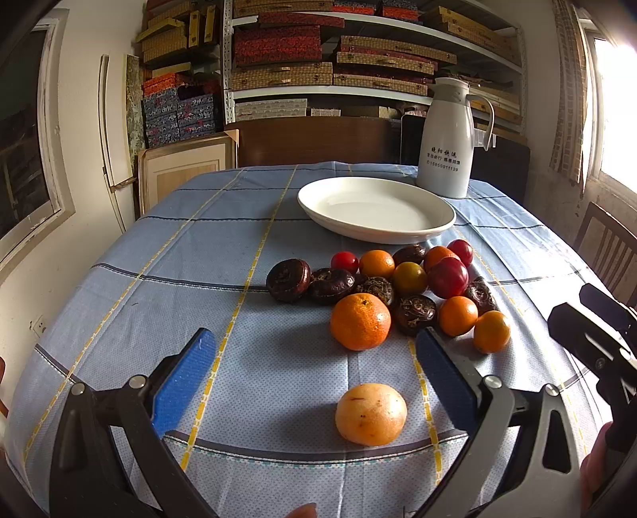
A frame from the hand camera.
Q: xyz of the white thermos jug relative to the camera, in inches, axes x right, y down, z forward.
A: (12.0, -11.3, 17.3)
